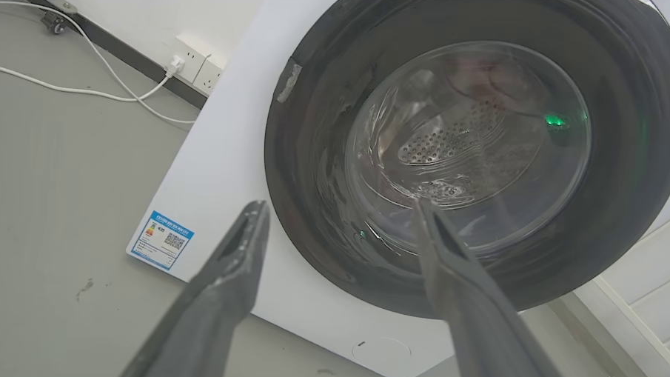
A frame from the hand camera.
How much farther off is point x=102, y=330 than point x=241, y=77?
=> about 11.0 cm
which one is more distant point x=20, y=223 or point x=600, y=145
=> point x=20, y=223
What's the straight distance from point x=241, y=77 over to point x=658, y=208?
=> about 53.1 cm
